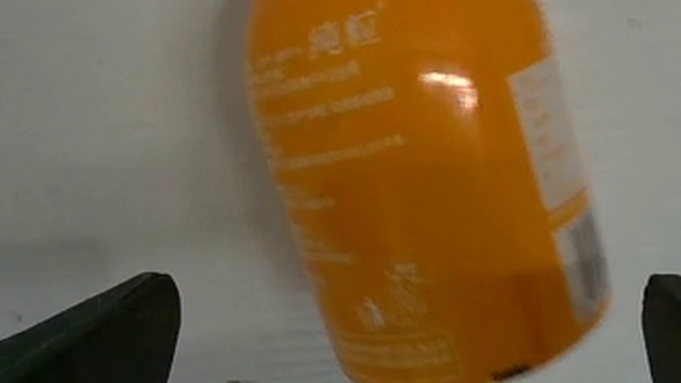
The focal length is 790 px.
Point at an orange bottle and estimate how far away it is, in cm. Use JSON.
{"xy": [414, 174], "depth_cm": 14.3}
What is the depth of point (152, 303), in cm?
13.9
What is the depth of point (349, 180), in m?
0.144
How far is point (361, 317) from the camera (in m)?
0.151
